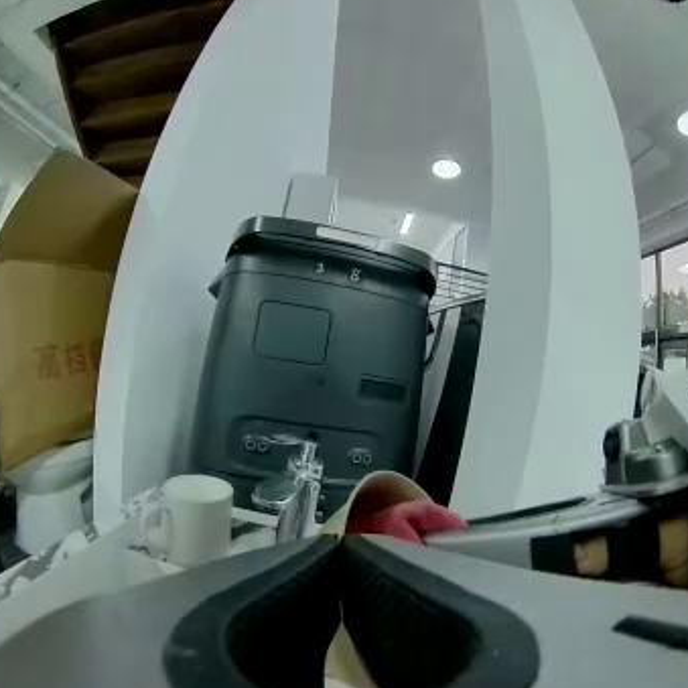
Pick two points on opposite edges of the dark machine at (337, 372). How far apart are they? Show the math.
True size ≈ 50.3 cm
Edge pixels: (208, 355), (420, 383)
Size in the image = √((420 − 208)² + (383 − 355)²) = 214 px
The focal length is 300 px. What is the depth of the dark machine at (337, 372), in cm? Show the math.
Distance from the camera = focal length × true size ÷ size in the image = 300 × 50.3 ÷ 214 = 70.5 cm
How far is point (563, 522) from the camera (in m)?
0.092
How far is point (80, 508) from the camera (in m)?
0.817
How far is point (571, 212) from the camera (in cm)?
39.2
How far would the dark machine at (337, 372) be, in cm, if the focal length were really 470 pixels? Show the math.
Distance from the camera = focal length × true size ÷ size in the image = 470 × 50.3 ÷ 214 = 110.5 cm
